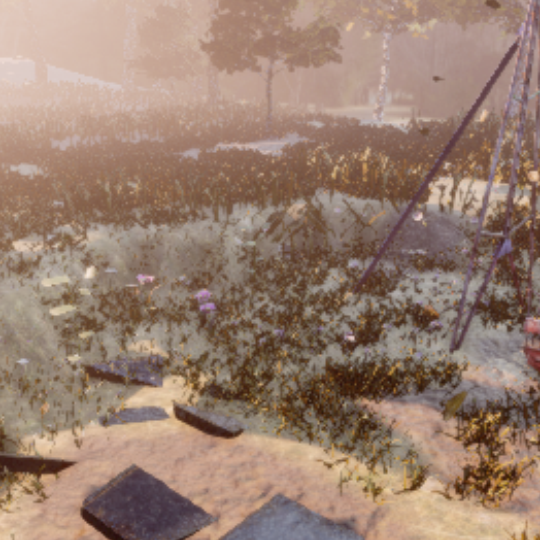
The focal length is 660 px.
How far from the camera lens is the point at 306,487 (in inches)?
312

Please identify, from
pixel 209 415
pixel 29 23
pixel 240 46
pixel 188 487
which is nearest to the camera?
pixel 188 487

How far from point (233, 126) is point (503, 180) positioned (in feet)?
70.0

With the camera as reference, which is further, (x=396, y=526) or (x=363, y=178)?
(x=363, y=178)

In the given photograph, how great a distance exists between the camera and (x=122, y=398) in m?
9.94

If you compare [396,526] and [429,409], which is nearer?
[396,526]

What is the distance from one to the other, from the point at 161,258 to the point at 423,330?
22.5 feet

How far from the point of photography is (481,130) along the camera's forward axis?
33348 millimetres

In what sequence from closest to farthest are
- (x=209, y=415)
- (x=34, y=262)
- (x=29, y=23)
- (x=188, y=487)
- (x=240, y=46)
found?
1. (x=188, y=487)
2. (x=209, y=415)
3. (x=34, y=262)
4. (x=240, y=46)
5. (x=29, y=23)

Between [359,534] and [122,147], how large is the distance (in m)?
28.4

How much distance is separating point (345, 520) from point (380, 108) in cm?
5494

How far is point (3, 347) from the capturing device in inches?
450

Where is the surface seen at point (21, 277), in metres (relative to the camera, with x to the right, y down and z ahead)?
(-4.92, 0.25, 13.28)

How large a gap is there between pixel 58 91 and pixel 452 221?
62.9 meters

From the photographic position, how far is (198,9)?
6947cm

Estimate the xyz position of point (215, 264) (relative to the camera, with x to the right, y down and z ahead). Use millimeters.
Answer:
(-1339, 7, 16495)

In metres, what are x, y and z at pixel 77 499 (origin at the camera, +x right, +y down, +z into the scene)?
(-2.38, 2.86, 7.77)

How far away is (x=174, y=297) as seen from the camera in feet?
50.3

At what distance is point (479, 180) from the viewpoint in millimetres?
23298

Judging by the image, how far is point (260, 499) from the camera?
7693 millimetres

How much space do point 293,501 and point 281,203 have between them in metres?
13.4

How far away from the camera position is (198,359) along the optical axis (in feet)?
37.7
